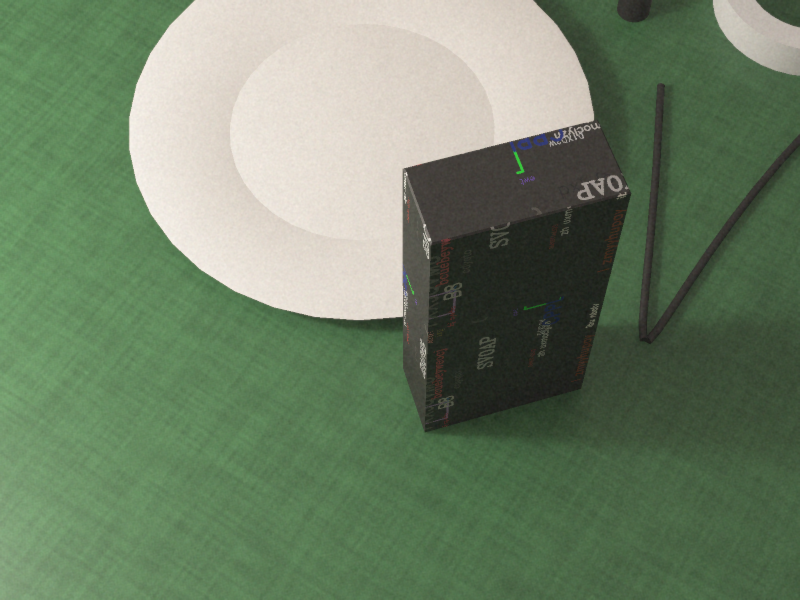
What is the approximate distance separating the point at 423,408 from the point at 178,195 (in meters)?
0.193

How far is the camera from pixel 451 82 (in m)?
0.837

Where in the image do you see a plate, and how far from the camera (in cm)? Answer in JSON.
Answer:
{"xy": [331, 131], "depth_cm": 82.0}

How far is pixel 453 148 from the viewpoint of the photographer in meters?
0.814

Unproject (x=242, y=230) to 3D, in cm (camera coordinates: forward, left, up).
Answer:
(78.0, 8.7, 3.9)

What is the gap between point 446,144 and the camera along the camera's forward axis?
815mm

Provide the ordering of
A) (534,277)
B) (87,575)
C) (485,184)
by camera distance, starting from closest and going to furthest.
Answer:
(485,184), (534,277), (87,575)

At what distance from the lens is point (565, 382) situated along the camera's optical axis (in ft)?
2.392

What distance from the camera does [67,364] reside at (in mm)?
751

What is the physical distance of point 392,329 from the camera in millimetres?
761

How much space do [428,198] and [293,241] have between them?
21.5cm

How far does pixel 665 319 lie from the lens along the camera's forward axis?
29.86 inches

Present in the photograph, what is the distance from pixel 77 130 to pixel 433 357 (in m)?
0.294

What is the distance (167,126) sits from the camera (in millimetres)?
812

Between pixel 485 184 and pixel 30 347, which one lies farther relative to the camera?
pixel 30 347

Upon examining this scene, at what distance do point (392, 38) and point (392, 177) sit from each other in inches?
3.99

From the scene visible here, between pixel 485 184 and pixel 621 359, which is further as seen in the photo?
pixel 621 359

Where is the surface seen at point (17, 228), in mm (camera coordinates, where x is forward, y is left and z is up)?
(793, 216, 40)
